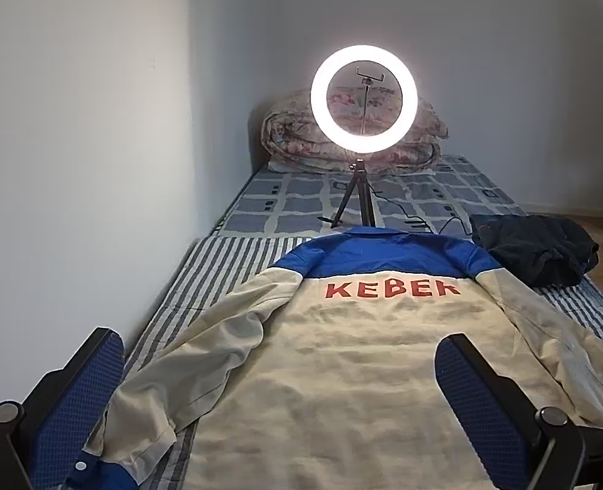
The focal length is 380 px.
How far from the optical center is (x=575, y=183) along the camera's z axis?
1842 millimetres

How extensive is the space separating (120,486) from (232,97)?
1182 mm

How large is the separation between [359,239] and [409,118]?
345 mm

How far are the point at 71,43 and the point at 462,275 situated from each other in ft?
2.795

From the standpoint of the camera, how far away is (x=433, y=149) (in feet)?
4.981

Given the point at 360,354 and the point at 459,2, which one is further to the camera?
the point at 459,2

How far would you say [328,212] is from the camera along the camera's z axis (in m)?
1.185

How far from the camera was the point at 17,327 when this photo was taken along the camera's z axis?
0.344 m

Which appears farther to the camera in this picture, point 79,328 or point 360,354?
point 360,354

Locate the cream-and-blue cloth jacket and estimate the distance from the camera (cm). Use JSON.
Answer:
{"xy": [353, 391], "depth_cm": 51.8}

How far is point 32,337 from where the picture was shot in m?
0.368

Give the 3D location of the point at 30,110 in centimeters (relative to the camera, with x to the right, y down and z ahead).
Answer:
(-31.5, -15.5, 33.7)

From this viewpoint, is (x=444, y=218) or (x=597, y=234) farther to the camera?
(x=597, y=234)

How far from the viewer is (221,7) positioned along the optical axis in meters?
1.000

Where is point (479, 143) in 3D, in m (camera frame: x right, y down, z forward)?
(0.968, -0.533, 1.824)

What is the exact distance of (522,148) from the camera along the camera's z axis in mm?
1807

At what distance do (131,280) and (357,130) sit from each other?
2.198 ft

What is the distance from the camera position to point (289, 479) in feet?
1.272
